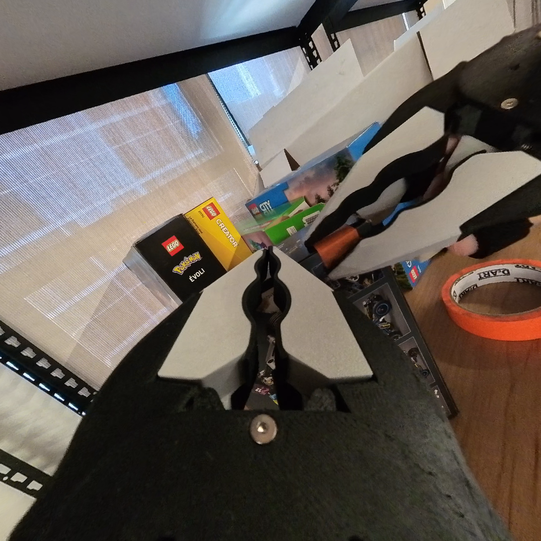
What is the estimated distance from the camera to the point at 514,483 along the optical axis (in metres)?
0.15

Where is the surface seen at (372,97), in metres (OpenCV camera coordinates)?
(0.213, -0.360, 0.473)

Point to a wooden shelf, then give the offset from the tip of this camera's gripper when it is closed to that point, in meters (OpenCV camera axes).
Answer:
[483, 395], offset (0.180, 0.120, 0.039)

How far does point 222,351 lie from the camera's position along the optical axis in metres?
0.07

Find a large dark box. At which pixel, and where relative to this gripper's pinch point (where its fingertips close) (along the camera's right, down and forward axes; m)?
(389,316), offset (0.080, 0.045, -0.001)

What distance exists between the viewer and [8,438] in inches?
15.27

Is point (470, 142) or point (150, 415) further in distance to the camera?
point (470, 142)

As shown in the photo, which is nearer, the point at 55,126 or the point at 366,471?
the point at 366,471

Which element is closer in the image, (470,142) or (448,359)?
(470,142)

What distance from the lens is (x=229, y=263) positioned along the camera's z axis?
35.3cm

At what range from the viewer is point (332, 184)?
29.9 centimetres

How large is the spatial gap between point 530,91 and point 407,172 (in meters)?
0.05

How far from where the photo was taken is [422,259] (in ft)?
0.53

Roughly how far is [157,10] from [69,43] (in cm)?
17.4

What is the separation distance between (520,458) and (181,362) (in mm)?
237

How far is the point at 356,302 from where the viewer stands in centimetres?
14.7

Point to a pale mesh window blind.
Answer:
(102, 181)

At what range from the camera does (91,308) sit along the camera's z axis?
18.26 inches

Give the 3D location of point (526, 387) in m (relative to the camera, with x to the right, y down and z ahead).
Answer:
(0.204, 0.093, 0.181)

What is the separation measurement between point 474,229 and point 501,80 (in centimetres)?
7.8
